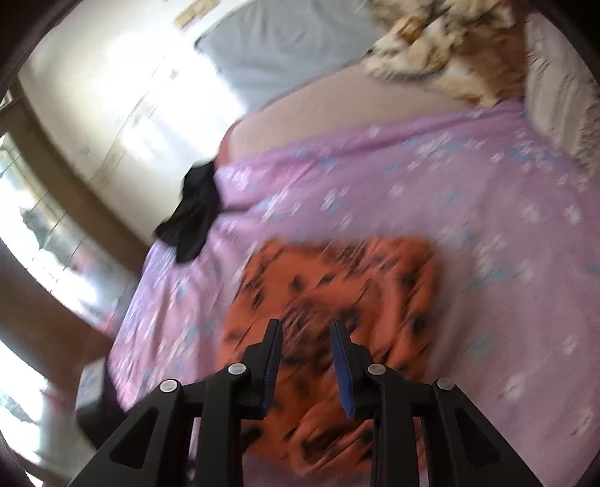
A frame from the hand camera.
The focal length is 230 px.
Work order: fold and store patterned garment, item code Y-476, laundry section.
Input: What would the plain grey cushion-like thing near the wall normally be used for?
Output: It looks like a pillow, which is normally used to rest your head on.
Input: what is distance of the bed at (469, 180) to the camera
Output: 262 mm
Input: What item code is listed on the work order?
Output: Y-476
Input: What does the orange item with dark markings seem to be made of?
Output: It seems to be made of soft fabric.
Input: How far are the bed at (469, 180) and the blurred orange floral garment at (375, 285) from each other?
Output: 230 mm
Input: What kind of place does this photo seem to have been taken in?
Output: It seems to be a bedroom with a window on the left.
